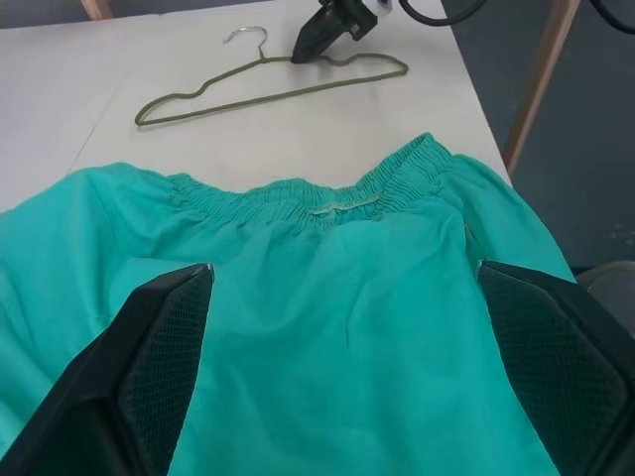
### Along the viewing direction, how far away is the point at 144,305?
7.4 cm.

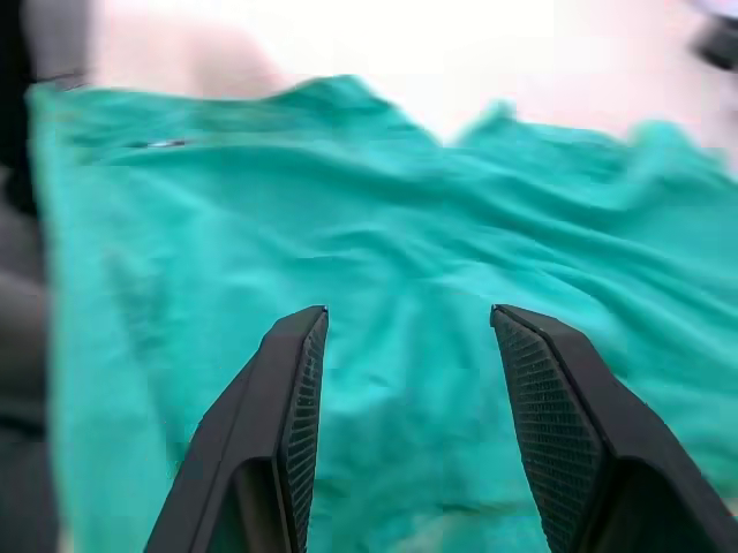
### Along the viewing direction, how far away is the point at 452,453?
18.5 cm.

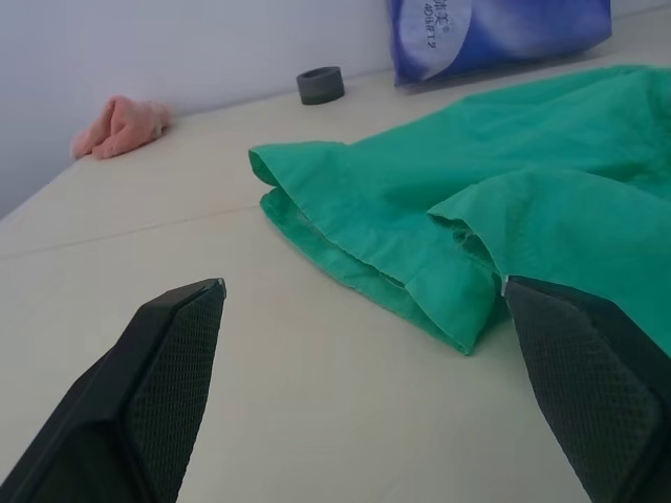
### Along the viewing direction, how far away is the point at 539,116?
27.8 cm.

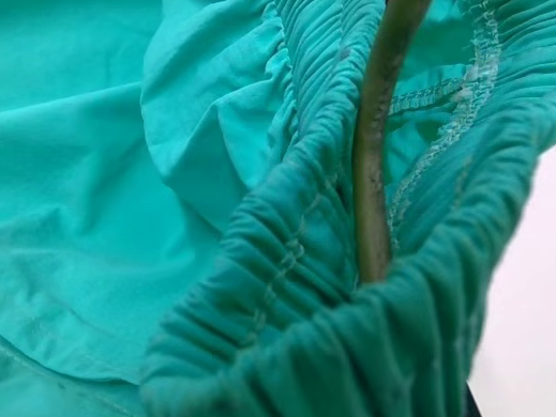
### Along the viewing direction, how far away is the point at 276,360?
6.7 cm.

